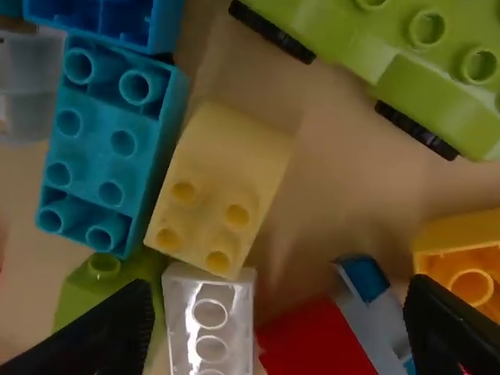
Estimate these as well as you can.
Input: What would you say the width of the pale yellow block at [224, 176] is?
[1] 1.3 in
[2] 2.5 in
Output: 1
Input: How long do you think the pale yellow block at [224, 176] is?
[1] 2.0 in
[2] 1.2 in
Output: 1
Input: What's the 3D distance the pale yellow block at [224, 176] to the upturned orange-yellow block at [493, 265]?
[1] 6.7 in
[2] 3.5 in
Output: 2
